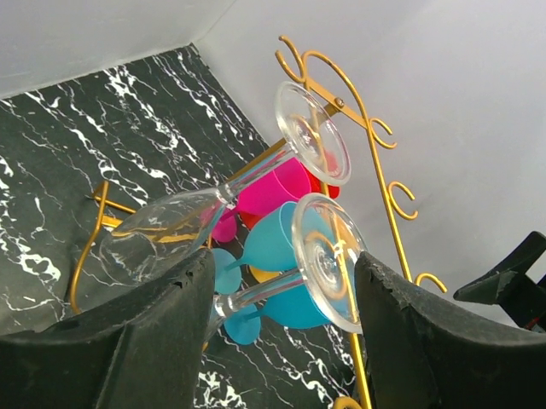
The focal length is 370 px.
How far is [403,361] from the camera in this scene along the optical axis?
0.08 metres

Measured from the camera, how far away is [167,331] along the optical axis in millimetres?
89

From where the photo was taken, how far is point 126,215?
0.50 meters

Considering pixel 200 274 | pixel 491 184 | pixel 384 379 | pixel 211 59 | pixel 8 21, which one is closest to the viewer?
pixel 384 379

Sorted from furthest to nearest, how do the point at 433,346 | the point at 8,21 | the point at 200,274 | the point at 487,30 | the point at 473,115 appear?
the point at 473,115, the point at 487,30, the point at 8,21, the point at 200,274, the point at 433,346

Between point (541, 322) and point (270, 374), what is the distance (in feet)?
1.20

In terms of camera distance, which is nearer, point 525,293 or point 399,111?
point 525,293

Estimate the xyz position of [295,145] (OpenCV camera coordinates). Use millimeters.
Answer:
(12, -31, 194)

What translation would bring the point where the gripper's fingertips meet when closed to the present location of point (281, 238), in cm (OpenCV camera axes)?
(0.6, 2.3, 30.8)

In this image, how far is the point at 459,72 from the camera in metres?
0.68

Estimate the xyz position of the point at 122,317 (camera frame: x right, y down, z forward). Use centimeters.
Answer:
(-3.1, 2.3, 7.7)

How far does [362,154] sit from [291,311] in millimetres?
471

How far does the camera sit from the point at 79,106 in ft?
1.71

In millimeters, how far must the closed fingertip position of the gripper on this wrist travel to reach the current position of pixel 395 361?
70

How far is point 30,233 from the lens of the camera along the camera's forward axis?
0.40m

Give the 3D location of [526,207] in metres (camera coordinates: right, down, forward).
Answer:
(0.530, 0.006, 0.742)

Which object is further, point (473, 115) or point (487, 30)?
point (473, 115)

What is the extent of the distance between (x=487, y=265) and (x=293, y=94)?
2.666 feet

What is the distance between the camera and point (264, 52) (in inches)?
31.30

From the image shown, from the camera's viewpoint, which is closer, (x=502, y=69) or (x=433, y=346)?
(x=433, y=346)

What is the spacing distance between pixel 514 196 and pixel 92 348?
0.87m

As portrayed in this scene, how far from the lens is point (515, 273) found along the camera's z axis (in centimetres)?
41.0

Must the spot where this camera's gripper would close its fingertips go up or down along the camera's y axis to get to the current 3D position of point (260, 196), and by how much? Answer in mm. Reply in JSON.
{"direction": "up", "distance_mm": 31}

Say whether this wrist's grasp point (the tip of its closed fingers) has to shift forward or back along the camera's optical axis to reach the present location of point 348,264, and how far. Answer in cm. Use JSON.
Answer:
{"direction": "forward", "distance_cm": 1.9}

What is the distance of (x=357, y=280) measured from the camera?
0.13 meters

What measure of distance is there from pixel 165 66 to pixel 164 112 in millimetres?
114

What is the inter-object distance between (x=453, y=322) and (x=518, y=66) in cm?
74.1
